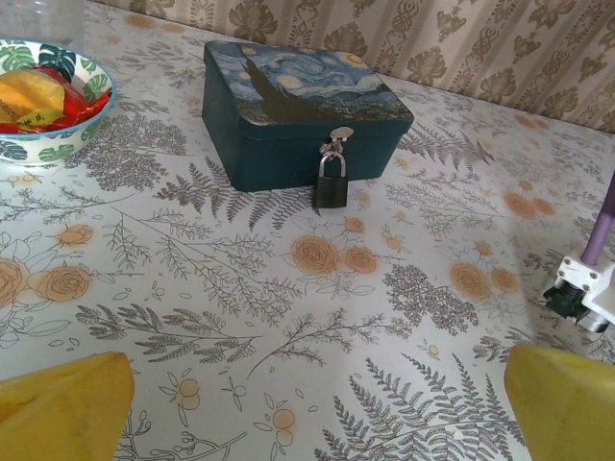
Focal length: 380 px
(1) In this picture, how far from the camera is the spot at (x=509, y=119) in inches? Digits only.
Solution: 24.6
(2) Tell me if the spot at (x=344, y=411) is farther away than the spot at (x=246, y=118). (Y/N)
Solution: N
(3) Which is the closer of the two, the spot at (x=263, y=37) or the spot at (x=498, y=435)?
Solution: spot at (x=498, y=435)
(4) What is the depth value of the spot at (x=113, y=62) in inches? Digits only.
Solution: 16.1
(5) What's the depth to the spot at (x=112, y=197) in inches? Digits only.
Solution: 11.4
(6) Next, the distance between the spot at (x=246, y=118) and the spot at (x=344, y=411). (Unit: inches) Digits only.
Solution: 8.4
